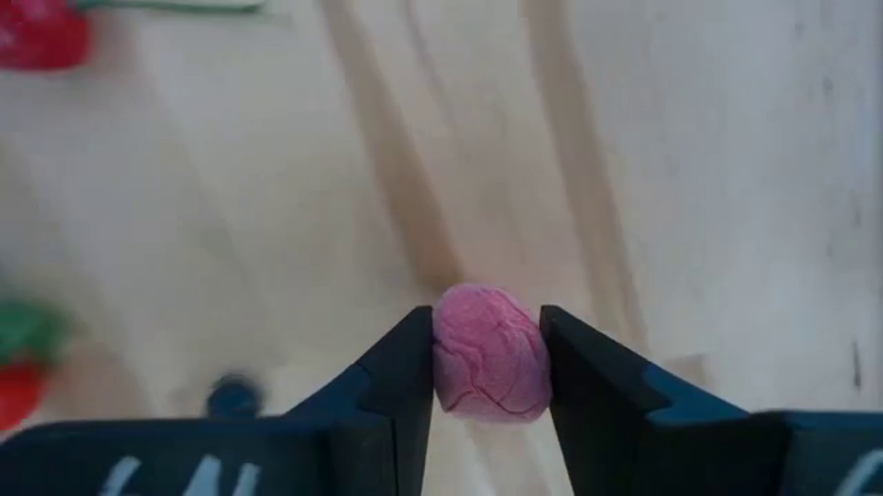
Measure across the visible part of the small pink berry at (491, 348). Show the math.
Physical span ≈ 2.8 cm
Edges: (491, 287), (491, 422)
Span in the image = 422 − 287 = 135 px
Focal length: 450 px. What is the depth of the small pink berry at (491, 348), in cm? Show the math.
Distance from the camera = focal length × physical span / span in the image = 450 × 2.8 / 135 = 9.3 cm
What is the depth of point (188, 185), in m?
0.11
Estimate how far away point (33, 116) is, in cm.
10.7
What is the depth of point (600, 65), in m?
0.10
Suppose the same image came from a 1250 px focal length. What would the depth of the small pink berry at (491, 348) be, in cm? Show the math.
Distance from the camera = focal length × physical span / span in the image = 1250 × 2.8 / 135 = 25.9 cm
